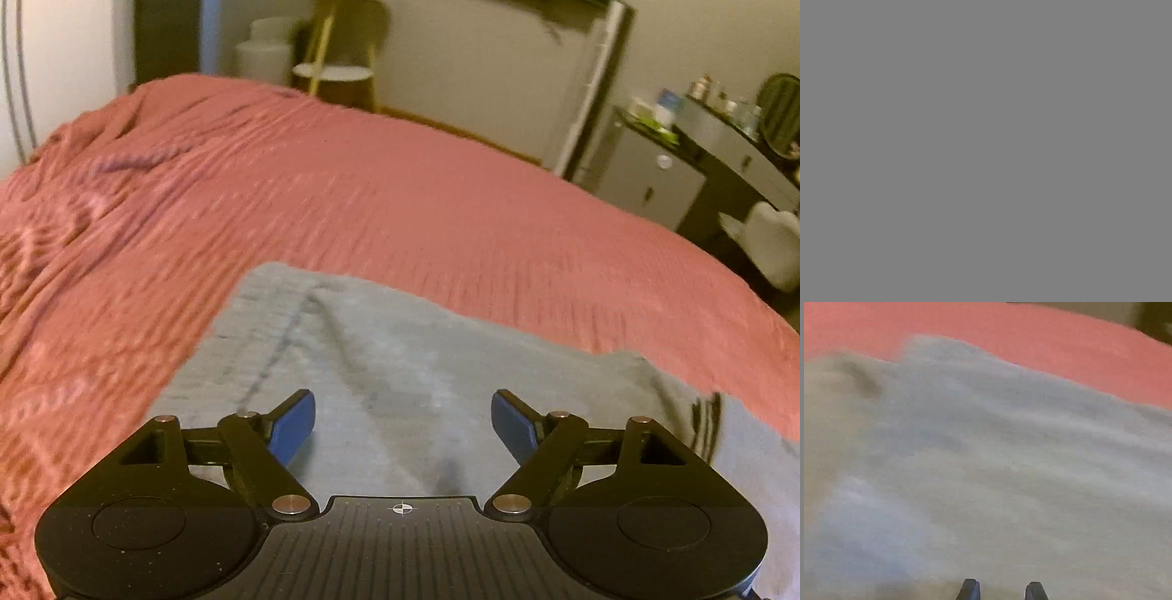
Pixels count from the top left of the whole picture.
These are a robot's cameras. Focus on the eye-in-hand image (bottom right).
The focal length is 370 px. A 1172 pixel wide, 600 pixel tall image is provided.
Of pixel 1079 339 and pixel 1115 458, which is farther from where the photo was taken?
pixel 1079 339

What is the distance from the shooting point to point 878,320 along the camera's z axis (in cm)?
42.8

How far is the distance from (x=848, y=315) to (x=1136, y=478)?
1.299 feet

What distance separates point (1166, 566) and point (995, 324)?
1.238ft

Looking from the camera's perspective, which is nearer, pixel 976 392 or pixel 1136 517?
pixel 1136 517

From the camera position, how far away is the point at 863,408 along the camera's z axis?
0.254 m

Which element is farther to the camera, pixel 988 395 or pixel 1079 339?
pixel 1079 339

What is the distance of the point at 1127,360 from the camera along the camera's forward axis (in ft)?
1.501

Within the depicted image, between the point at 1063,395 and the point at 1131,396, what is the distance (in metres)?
0.112

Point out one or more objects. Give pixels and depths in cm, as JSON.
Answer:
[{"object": "grey pants", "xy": [995, 473], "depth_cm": 21.7}]

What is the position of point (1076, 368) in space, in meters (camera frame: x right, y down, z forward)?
(0.096, -0.092, 0.397)

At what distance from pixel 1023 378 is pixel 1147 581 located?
19.1 centimetres

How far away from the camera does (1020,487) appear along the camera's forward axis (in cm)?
21.1

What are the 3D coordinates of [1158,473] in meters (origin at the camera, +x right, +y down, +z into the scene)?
(0.120, 0.013, 0.245)

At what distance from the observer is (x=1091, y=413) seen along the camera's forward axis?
0.287 m

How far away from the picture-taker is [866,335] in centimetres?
38.1

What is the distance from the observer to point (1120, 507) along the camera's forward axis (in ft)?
0.691

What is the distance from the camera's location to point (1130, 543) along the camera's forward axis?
191 millimetres
